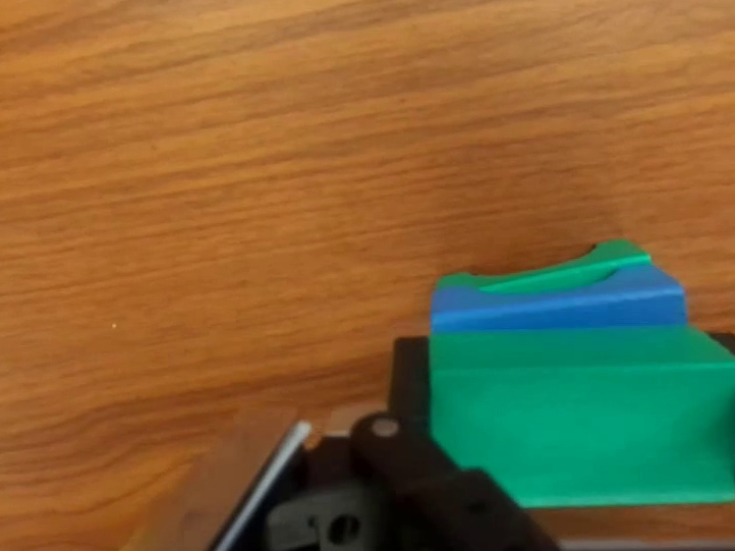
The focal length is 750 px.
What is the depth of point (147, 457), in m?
0.25
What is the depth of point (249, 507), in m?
0.10
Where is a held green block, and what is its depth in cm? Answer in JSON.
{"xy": [591, 433], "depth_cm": 14.4}
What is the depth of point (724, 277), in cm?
23.0
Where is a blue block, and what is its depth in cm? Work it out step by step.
Pixel: (556, 310)
Endpoints: (433, 300), (683, 293)
Apparent size = sqrt((683 - 433)**2 + (300 - 293)**2) = 250 px
True size ~ 6.3 cm
Distance = focal length * true size / apparent size = 750 * 6.3 / 250 = 18.9 cm
